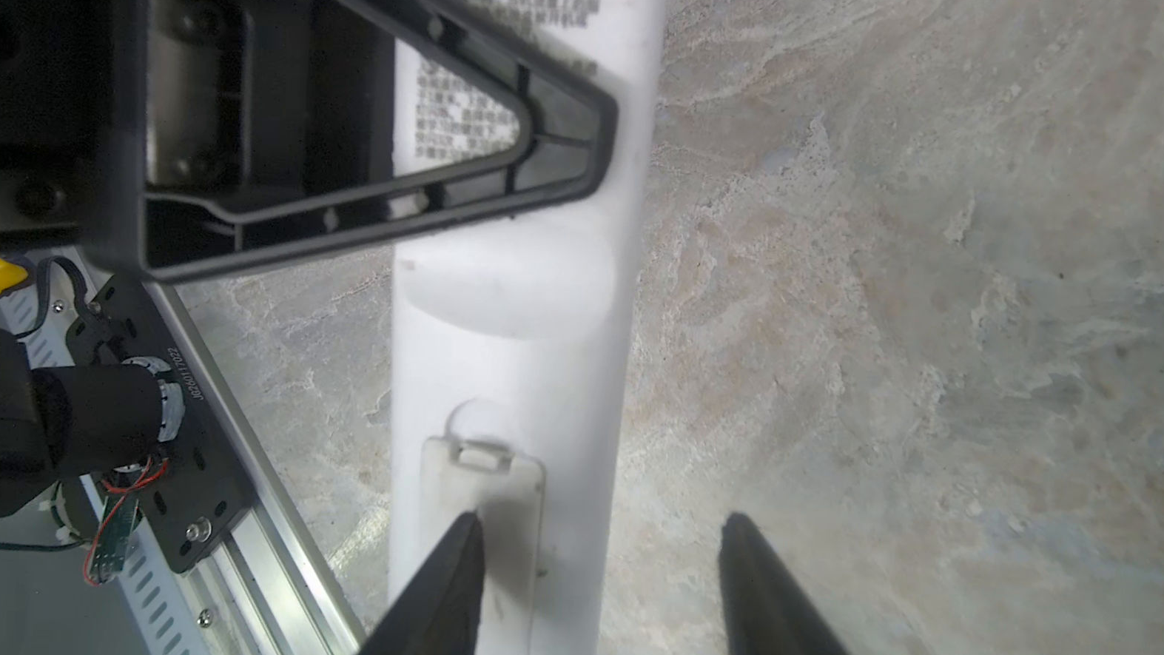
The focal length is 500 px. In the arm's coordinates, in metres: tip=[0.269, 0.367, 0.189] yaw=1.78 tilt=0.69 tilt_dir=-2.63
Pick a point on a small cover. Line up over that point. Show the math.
Small cover: at (502, 488)
Spot straight below the gripper: (600, 536)
Gap right in the image ≈ -0.018 m
Gap up in the image ≈ 0.009 m
Image right, in the arm's axes = (cos(yaw), sin(yaw)) = (cos(1.78), sin(1.78)) = (-0.208, 0.978)
Image up, in the arm's axes = (-sin(yaw), cos(yaw)) = (-0.978, -0.208)
Move = gap right × image right + gap up × image up = -0.018 × (-0.208, 0.978) + 0.009 × (-0.978, -0.208) = (-0.005, -0.019) m
Goal = tip + move = (0.269, 0.367) + (-0.005, -0.019) = (0.264, 0.348) m
Distance to move = √((-0.005)² + (-0.019)²) = 0.01965 m
Lined up already (within 0.02 m)? 0.01965 < 0.02, so yes
